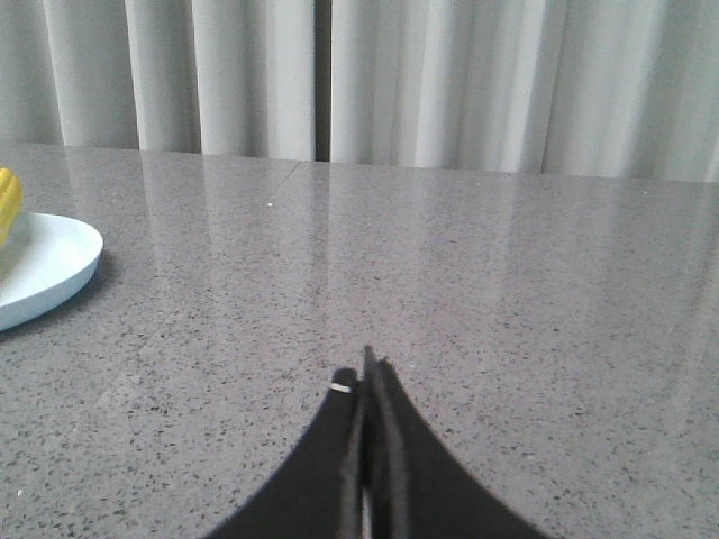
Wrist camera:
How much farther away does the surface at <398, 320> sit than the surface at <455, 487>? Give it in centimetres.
27.1

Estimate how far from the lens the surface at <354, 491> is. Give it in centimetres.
7.1

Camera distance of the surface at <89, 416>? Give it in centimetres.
25.3

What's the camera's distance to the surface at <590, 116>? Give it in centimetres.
69.1

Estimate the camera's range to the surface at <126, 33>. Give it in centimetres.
72.6

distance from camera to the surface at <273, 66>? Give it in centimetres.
71.3

